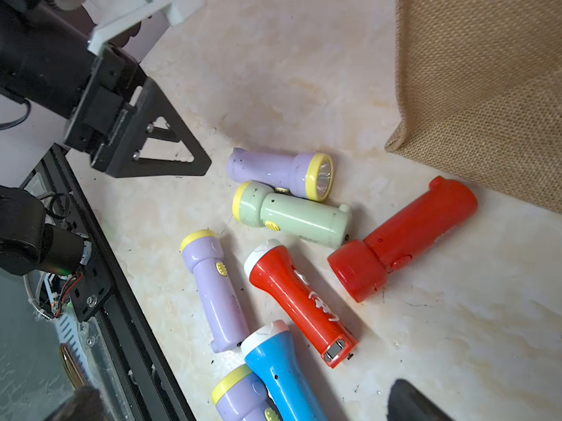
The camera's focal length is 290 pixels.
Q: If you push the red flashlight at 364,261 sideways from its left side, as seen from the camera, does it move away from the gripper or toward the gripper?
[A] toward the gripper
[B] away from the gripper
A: B
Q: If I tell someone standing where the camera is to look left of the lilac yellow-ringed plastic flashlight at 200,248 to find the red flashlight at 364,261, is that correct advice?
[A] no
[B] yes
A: A
